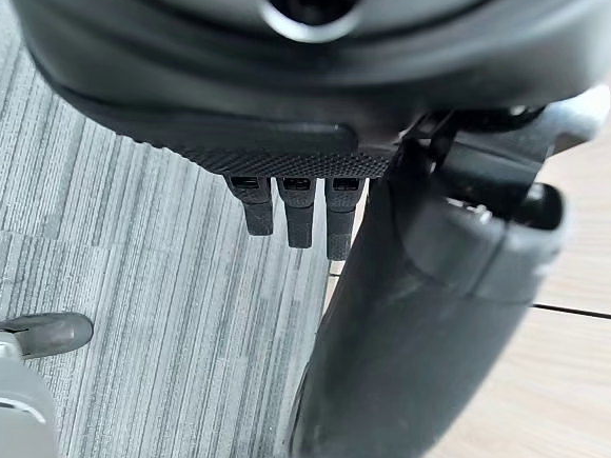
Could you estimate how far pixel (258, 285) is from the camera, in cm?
approx. 80 cm
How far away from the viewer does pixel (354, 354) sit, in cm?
approx. 7 cm
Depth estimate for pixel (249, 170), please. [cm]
approx. 10 cm
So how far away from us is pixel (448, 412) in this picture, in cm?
approx. 7 cm
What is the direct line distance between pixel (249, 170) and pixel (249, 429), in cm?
approx. 88 cm
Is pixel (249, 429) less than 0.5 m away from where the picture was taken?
no
